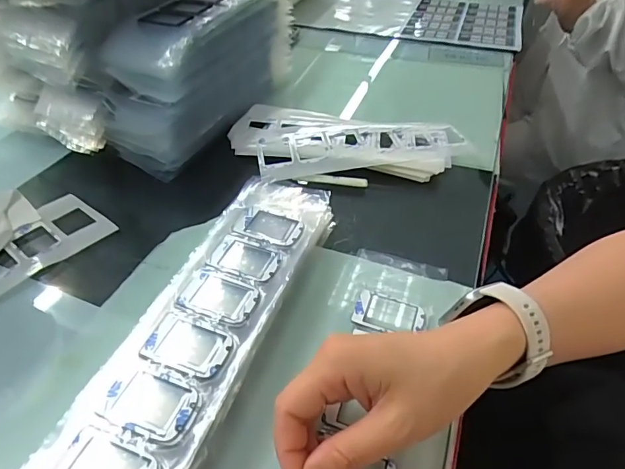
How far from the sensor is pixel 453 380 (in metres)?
0.234

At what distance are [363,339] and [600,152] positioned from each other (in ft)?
3.310

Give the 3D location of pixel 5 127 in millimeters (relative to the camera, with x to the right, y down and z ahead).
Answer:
(-370, -129, 521)

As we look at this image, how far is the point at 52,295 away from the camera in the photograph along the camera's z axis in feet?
1.182

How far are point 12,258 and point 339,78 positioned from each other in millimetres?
566

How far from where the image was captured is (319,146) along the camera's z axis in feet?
1.666

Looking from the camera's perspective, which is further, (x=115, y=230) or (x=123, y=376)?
(x=115, y=230)

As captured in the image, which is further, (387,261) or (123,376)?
(387,261)

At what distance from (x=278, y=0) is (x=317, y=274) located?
424 mm

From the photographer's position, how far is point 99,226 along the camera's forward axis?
16.51 inches

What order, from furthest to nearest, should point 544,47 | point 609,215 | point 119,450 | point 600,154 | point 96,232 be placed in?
point 544,47, point 600,154, point 609,215, point 96,232, point 119,450

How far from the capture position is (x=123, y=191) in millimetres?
517

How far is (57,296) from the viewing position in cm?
36.0

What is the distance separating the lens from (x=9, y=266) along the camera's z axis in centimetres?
38.5

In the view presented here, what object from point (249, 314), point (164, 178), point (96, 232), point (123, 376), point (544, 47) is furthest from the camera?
point (544, 47)

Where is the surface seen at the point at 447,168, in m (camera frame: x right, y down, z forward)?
(0.140, -0.069, 0.492)

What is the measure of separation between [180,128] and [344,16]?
643 mm

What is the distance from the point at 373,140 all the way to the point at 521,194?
68.2 centimetres

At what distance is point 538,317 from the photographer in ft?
0.894

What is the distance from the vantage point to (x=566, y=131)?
104.1 cm

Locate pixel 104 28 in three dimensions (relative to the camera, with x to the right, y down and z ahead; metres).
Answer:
(-0.206, -0.205, 0.437)

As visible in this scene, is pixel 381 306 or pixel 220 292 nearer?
pixel 220 292

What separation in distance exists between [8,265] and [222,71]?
1.015 feet
